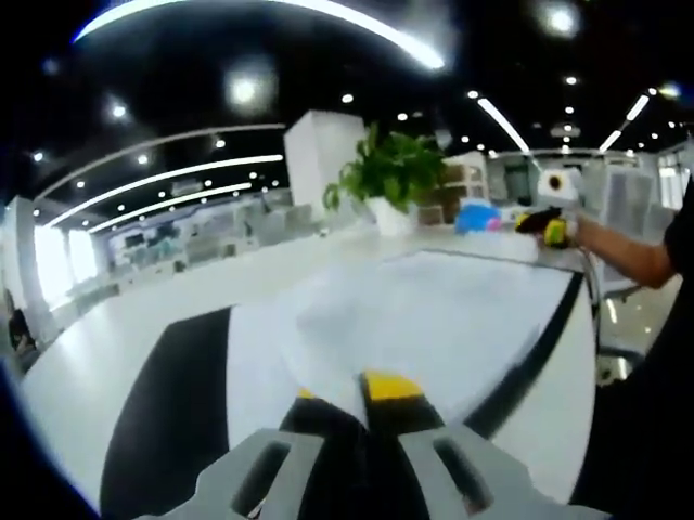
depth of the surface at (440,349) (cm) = 14
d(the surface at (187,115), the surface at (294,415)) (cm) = 406
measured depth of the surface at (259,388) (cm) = 13
